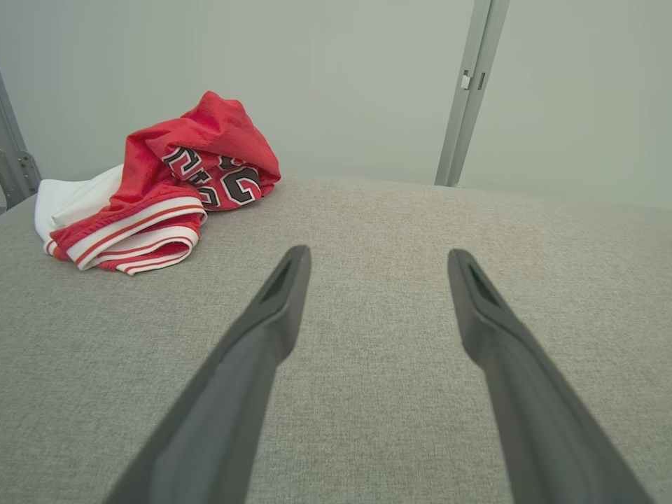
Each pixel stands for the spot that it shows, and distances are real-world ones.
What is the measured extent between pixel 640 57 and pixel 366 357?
0.885 m

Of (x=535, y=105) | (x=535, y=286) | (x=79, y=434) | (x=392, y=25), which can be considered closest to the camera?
(x=79, y=434)

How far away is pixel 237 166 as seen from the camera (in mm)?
366

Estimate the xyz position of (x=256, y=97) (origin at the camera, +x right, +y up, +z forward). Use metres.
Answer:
(-0.162, 0.318, 0.702)

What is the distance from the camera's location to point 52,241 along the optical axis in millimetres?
296

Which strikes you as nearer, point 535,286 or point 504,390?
point 504,390

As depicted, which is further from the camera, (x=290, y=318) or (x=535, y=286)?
(x=535, y=286)

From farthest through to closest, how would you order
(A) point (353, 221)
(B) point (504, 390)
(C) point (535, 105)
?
(C) point (535, 105) → (A) point (353, 221) → (B) point (504, 390)

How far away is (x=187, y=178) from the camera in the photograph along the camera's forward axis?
1.059 ft

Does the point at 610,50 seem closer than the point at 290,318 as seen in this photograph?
No

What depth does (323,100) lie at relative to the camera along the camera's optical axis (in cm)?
70.0

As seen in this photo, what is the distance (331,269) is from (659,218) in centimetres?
52.5

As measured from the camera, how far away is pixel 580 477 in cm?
4.9

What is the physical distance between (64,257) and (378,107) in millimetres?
604

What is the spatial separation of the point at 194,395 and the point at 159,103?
80.5 centimetres

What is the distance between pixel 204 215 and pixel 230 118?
0.308 ft

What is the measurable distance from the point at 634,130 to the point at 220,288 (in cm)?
96.0

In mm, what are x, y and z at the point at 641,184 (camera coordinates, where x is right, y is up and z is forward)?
(791, 175, 796)

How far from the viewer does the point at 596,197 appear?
82.0 centimetres

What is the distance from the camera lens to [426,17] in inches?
24.10

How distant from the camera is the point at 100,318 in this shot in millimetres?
246

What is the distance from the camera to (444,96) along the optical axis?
68.9 centimetres

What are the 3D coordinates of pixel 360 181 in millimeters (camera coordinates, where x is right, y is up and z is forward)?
(36, 100, 478)
